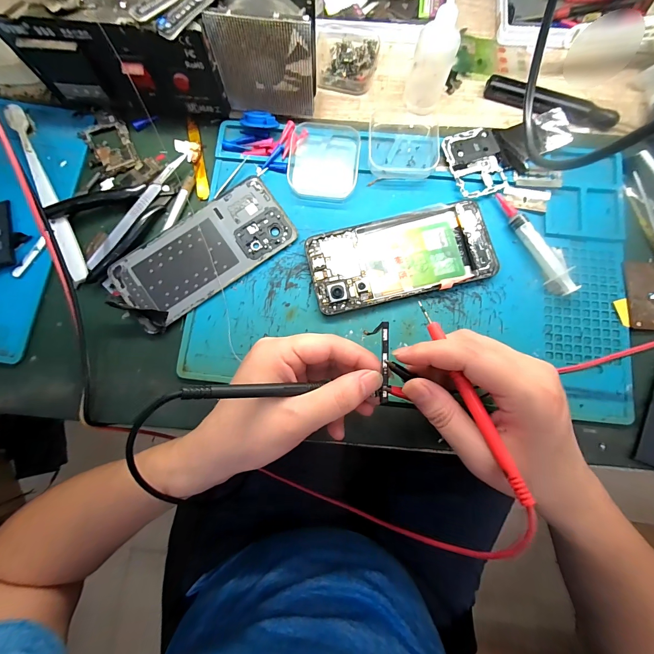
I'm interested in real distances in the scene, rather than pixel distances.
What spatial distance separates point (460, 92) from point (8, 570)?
1.818ft

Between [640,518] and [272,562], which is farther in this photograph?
[640,518]

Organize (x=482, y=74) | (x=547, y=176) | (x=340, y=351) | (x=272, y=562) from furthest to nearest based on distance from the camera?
(x=272, y=562) > (x=482, y=74) > (x=547, y=176) > (x=340, y=351)

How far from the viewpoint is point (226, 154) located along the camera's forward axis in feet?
0.973

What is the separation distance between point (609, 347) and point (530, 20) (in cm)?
34.0

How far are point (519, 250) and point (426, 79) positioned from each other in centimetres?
17.1

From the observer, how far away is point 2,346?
0.270 m

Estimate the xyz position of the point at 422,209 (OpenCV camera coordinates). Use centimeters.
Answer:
(8.5, -10.4, 28.1)

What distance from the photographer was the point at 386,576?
35.3cm

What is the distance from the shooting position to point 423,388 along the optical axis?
196 millimetres

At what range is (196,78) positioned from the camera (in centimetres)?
26.4

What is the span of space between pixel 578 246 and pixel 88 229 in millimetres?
446

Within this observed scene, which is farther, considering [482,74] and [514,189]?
[482,74]

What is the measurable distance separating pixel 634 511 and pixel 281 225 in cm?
154.4

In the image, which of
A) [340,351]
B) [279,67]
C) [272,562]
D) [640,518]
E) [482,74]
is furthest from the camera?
[640,518]

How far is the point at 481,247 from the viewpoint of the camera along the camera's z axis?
276 mm

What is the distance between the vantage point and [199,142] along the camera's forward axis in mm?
306

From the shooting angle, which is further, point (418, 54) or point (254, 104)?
point (254, 104)

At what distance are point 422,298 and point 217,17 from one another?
0.260 m

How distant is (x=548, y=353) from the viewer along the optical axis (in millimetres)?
267

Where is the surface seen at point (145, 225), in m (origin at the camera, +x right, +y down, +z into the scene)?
(-0.165, -0.093, 0.288)

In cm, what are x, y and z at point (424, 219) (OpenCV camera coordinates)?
(8.8, -9.8, 28.7)

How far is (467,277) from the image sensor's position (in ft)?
0.893
